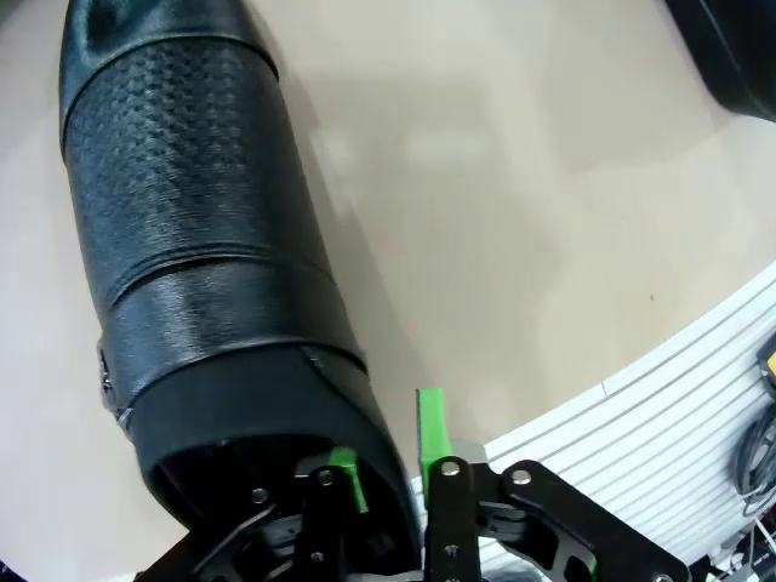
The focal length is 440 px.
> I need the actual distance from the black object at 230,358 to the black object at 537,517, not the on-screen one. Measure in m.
0.080
